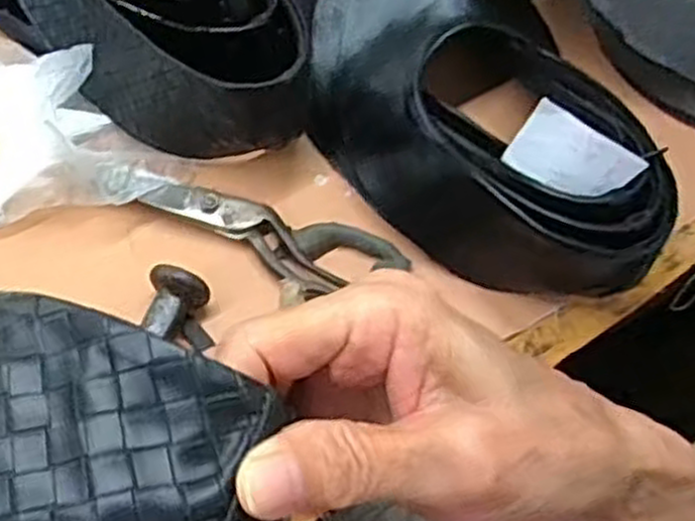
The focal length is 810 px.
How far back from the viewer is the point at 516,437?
19.0 cm

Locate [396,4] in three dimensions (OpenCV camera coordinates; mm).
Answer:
(25, -145, 475)

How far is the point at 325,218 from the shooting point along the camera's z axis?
45.6 centimetres

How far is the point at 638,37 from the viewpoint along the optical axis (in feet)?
1.64

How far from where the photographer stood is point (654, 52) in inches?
19.84

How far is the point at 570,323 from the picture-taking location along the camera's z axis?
1.494 feet

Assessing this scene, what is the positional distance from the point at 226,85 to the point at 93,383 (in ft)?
0.84

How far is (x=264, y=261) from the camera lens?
443mm

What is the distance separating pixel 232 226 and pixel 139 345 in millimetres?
269

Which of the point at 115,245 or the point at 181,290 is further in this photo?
the point at 115,245

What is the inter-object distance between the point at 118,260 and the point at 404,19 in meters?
0.21

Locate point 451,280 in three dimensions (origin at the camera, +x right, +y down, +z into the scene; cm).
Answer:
(5.5, 1.2, 45.4)

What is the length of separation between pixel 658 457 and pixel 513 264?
211 millimetres

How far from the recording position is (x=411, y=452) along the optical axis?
0.18 m

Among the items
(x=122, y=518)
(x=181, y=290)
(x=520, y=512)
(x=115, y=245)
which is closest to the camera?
(x=122, y=518)

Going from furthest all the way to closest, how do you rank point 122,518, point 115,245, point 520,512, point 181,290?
point 115,245 > point 181,290 > point 520,512 > point 122,518

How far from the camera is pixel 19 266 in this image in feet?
1.43

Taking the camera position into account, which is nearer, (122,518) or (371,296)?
(122,518)

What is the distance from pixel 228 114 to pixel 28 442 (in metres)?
0.27

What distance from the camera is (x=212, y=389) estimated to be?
179mm

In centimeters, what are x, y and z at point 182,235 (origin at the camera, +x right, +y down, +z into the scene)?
(-9.5, -1.4, 44.8)
